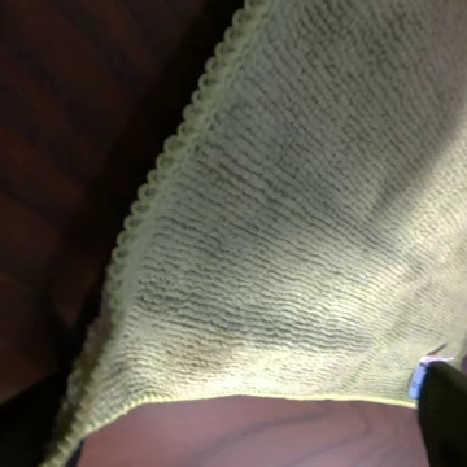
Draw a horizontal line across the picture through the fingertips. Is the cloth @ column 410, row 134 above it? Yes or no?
yes
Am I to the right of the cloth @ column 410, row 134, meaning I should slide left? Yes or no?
no
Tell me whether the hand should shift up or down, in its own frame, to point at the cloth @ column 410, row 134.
up
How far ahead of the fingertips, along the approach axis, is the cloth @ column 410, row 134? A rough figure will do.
approx. 0.04 m
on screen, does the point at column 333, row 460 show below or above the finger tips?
below
